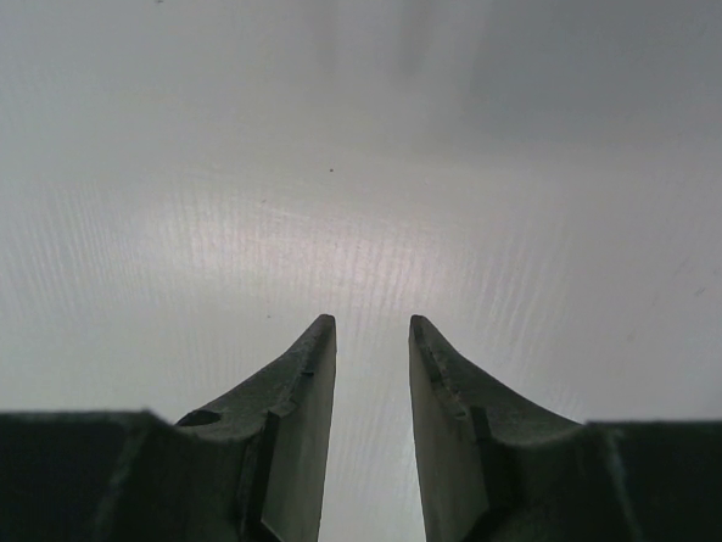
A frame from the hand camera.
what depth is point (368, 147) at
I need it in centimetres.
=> 18.3
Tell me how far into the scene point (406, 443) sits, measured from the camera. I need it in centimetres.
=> 26.6
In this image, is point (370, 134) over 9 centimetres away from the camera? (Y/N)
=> Y
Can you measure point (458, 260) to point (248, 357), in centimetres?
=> 12.0
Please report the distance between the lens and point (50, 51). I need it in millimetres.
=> 180
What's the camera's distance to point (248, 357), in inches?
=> 9.7
